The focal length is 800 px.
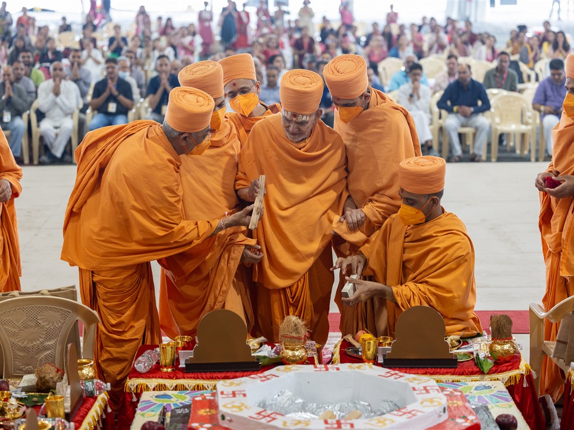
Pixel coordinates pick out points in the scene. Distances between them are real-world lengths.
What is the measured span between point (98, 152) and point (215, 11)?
19.3m

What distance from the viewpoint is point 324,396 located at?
11.6 feet

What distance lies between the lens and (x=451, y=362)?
396 cm

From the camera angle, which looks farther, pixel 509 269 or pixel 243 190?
pixel 509 269

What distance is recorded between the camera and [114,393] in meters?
4.52

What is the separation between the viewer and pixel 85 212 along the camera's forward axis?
14.6ft

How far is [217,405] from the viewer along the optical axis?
3354 mm

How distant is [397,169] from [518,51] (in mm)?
12899

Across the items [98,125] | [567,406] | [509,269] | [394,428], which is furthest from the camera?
[98,125]

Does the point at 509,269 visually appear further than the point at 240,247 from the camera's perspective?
Yes

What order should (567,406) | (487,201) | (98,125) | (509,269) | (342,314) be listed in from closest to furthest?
(567,406) < (342,314) < (509,269) < (487,201) < (98,125)

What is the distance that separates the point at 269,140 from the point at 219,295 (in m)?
0.95

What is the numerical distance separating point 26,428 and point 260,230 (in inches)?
75.1

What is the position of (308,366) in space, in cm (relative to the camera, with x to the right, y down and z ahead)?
(10, 69, 364)

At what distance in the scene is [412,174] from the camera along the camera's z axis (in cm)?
420

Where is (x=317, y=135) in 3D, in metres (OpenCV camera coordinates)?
(0.18, -0.47, 4.73)

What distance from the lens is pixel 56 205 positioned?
1010cm

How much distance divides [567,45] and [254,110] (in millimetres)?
12887

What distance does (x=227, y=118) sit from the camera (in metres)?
4.98

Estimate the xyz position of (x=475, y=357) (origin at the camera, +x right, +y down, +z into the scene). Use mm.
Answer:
(943, 714, 3975)

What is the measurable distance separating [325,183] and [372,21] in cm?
1961

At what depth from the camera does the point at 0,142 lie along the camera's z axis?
523cm

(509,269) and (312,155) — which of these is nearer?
(312,155)
